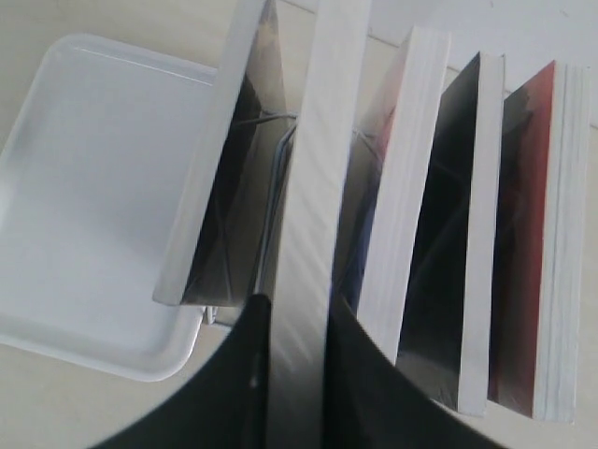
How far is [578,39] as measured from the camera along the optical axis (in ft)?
1.090

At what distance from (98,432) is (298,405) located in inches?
13.02

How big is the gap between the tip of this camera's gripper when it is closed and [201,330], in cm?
26.9

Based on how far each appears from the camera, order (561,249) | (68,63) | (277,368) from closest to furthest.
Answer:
(277,368), (561,249), (68,63)

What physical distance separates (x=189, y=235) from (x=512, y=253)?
0.442 feet

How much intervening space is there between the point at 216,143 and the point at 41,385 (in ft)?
0.943

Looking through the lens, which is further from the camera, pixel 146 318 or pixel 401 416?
pixel 146 318

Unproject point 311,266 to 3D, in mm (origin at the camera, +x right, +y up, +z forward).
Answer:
(3, -12, 89)

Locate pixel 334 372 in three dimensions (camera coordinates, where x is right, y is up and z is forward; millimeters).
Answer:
(7, -31, 86)

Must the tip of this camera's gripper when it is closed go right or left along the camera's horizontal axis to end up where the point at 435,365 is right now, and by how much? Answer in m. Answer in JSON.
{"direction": "right", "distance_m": 0.057}

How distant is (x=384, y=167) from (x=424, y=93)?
0.114ft

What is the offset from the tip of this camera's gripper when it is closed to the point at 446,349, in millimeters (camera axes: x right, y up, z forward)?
(59, -25, 62)

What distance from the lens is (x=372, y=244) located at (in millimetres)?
169

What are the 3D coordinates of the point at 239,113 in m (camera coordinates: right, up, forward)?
(-0.025, 0.039, 0.197)

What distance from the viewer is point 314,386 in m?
0.088

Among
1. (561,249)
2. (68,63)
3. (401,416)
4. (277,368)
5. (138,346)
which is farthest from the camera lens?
(68,63)

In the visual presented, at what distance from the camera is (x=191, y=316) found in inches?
14.29

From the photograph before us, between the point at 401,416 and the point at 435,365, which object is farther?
the point at 435,365

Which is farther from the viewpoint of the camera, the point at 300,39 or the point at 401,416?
the point at 300,39

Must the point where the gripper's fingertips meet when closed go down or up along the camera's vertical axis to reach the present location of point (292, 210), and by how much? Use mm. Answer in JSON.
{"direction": "up", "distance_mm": 31}

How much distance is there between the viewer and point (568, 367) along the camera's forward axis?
0.557ft

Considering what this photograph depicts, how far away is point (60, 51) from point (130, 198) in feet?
0.488

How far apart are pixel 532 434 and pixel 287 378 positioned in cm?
36.4

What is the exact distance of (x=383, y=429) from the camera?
64mm

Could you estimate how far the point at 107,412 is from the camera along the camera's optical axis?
35.3 cm

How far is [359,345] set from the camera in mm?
90

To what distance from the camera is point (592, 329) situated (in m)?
0.383
